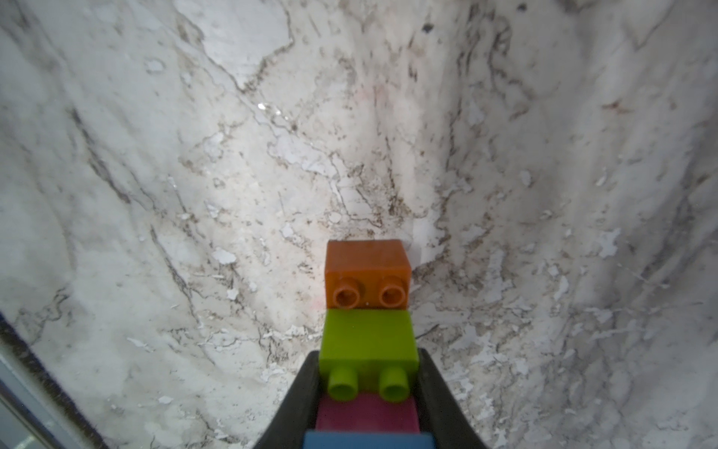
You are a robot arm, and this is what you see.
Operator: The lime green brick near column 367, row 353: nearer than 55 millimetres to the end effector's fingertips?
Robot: yes
